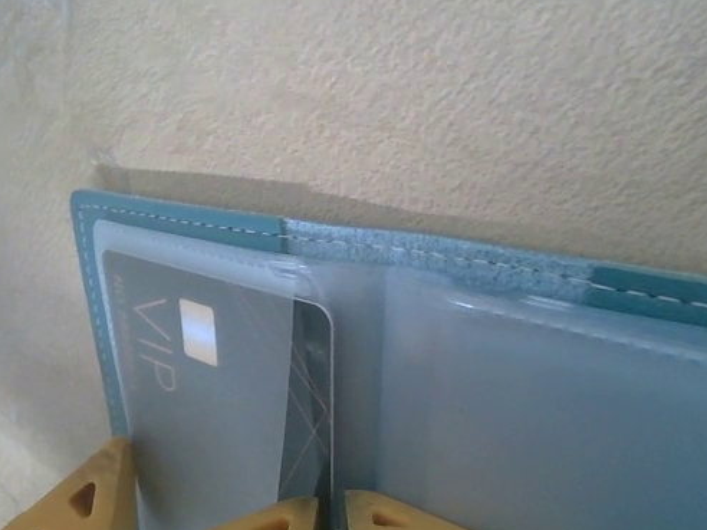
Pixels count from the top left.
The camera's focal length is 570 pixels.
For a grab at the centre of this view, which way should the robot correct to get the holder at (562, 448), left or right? Right
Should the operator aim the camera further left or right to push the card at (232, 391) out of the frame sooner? Right
